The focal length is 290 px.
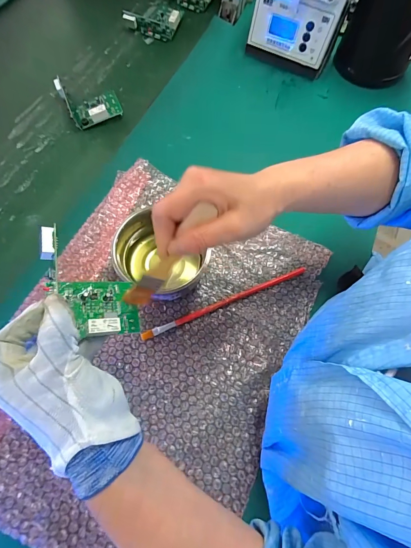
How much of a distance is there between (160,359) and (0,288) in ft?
0.81

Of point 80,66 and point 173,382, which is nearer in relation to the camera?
point 173,382

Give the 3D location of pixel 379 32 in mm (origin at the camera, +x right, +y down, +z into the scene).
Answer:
(303, -421, 506)

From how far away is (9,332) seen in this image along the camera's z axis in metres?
0.23

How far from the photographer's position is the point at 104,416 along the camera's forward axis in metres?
0.21

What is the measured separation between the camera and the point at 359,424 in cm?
17.4

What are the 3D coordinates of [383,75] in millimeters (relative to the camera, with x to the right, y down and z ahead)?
(345, -386, 564)

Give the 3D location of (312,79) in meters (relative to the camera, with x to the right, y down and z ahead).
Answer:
(0.212, -0.388, 0.579)

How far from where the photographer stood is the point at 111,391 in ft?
0.75

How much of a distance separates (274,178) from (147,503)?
265 mm

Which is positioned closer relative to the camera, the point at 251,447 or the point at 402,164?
the point at 402,164

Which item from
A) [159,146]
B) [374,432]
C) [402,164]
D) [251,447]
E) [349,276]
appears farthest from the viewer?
[159,146]

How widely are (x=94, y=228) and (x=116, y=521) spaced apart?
0.34 metres

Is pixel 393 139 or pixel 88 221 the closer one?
pixel 393 139

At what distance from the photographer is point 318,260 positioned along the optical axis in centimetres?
44.1

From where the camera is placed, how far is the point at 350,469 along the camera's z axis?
17.4 cm

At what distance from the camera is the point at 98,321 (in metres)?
0.27

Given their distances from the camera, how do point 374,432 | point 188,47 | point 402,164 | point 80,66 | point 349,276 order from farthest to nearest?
1. point 188,47
2. point 80,66
3. point 349,276
4. point 402,164
5. point 374,432

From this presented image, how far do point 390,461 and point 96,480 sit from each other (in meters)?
0.18

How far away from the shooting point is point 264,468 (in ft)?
1.04

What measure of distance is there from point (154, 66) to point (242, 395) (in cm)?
62.6

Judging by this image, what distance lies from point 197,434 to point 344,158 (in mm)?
342

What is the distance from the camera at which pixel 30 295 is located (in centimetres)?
38.8
